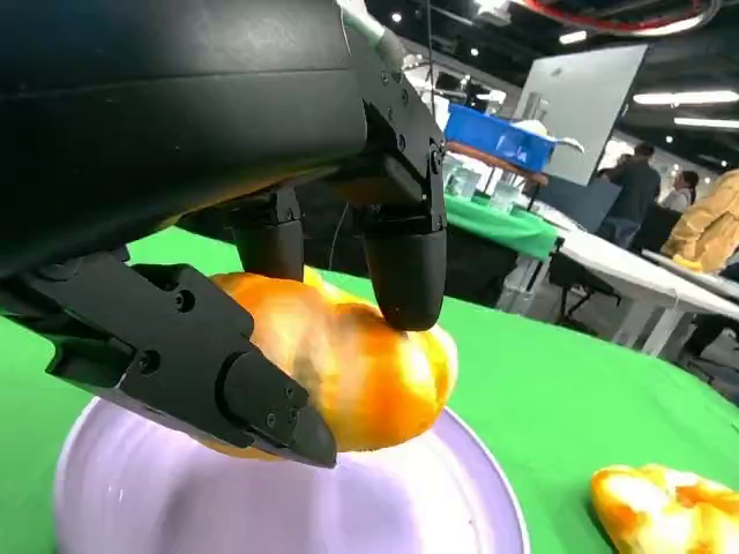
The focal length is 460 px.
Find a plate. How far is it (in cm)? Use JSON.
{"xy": [140, 489], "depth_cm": 18.0}
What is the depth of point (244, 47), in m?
0.067
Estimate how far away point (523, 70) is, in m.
5.829
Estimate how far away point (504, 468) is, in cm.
28.2
